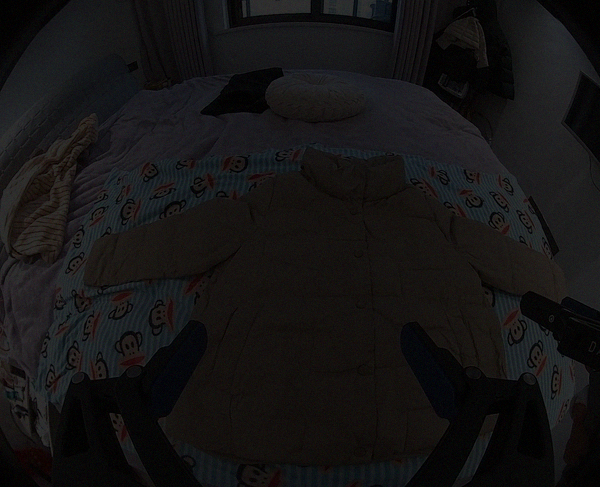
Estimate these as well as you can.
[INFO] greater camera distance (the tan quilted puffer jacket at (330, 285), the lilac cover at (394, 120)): the lilac cover
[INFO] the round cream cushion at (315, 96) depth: 622 millimetres
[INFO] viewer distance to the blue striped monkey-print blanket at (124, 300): 387 millimetres
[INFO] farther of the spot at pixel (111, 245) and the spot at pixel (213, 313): the spot at pixel (111, 245)
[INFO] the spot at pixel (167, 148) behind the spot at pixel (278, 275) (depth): 290 millimetres
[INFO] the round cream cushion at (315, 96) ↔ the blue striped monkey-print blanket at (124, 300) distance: 782 millimetres
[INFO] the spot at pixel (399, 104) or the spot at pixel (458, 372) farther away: the spot at pixel (399, 104)
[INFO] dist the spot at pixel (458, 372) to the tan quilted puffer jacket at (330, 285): 313 millimetres
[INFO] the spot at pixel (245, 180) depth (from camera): 542 millimetres
